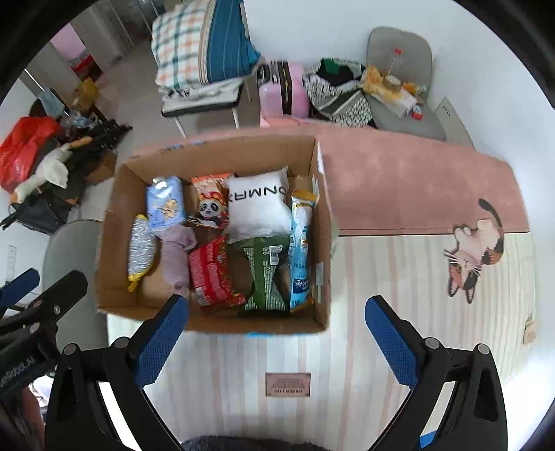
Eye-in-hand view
Compute the depth of the box at pixel <114, 222> in camera coordinates.
A. 29 cm
B. 283 cm
C. 63 cm
D. 133 cm
Answer: A. 29 cm
Check: the table at pixel <399, 278> nearer than 20 cm to camera?
A. No
B. Yes
Answer: A. No
Say the depth of the cloth at pixel <175, 258>.
A. 9 cm
B. 16 cm
C. 5 cm
D. 31 cm
Answer: D. 31 cm
Need depth of point <252, 221> from the camera.
A. 31 cm
B. 51 cm
Answer: A. 31 cm
Find the distance between point <163, 318> and the camera.
A. 17 cm
B. 4 cm
C. 8 cm
Answer: C. 8 cm
does point <216, 95> sit closer to the lens than point <171, 261> does
A. Yes
B. No
Answer: B. No
Q: distance between the table at pixel <399, 278> and the box at pixel <114, 222>?
A. 27 cm
B. 51 cm
Answer: B. 51 cm
Which is closer: point <157, 82>, point <154, 111>?
A. point <154, 111>
B. point <157, 82>
Answer: B. point <157, 82>
